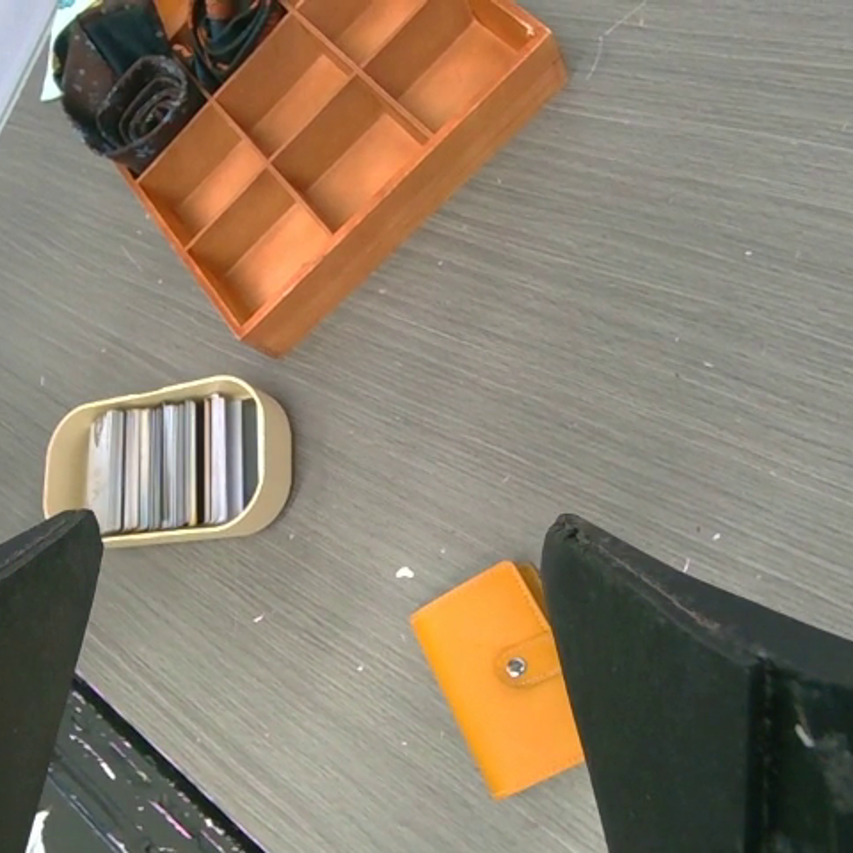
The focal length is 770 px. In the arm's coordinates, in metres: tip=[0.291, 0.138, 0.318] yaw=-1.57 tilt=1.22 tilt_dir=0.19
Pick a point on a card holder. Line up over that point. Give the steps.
Card holder: pixel (482, 626)
Where the gripper would land: (582, 618)
Error right in the image ≈ -0.048 m
Error up in the image ≈ -0.003 m
Image right, in the arm's axes = (cos(yaw), sin(yaw)) = (cos(-1.57), sin(-1.57)) = (0.001, -1.000)
Image up, in the arm's axes = (-sin(yaw), cos(yaw)) = (1.000, 0.001)
Move = error right × image right + error up × image up = -0.048 × (0.001, -1.000) + (-0.003) × (1.000, 0.001) = (-0.003, 0.048) m
Goal = tip + move = (0.291, 0.138) + (-0.003, 0.048) = (0.288, 0.186) m
Length of the move = √((-0.003)² + 0.048²) = 0.048 m
Lined up before the move (within 0.02 m)? 0.048 ≥ 0.02, so no
